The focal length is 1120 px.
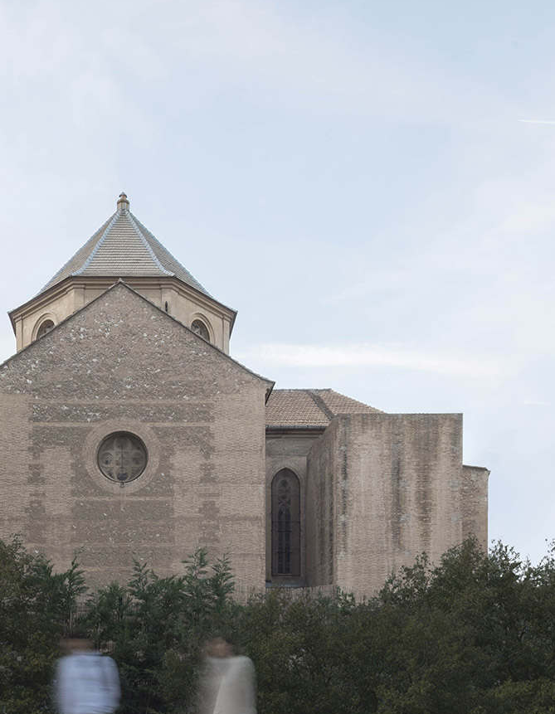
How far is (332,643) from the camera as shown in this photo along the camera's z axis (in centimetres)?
1598

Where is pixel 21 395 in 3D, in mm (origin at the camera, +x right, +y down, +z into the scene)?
(-7137, 1065, 31488)

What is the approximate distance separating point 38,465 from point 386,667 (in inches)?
676

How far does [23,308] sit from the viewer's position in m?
40.3

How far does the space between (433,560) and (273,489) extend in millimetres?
8431

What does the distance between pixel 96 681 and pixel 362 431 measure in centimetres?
2091

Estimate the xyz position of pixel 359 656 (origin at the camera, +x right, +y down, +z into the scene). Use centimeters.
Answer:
(117, 428, 1596)

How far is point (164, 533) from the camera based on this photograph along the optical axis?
3086 cm

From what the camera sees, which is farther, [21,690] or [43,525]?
[43,525]

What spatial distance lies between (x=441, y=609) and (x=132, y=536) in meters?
15.1

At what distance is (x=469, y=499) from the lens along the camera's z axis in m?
37.6

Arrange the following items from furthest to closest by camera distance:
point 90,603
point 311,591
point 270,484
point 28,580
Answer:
1. point 270,484
2. point 311,591
3. point 90,603
4. point 28,580

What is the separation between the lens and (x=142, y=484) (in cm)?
3113

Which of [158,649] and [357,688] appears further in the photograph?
[158,649]

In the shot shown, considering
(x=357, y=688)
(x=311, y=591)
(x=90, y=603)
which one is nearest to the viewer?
(x=357, y=688)

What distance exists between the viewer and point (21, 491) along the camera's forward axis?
3083 centimetres

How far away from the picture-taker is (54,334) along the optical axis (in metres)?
32.0

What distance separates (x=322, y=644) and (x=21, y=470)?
16757 millimetres

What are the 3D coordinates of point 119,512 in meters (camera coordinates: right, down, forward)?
(-4.33, 4.24, 30.81)

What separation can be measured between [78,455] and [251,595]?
790 cm

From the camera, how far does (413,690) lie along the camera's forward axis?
15135mm

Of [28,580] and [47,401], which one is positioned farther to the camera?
[47,401]

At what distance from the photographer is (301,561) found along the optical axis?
36784 millimetres
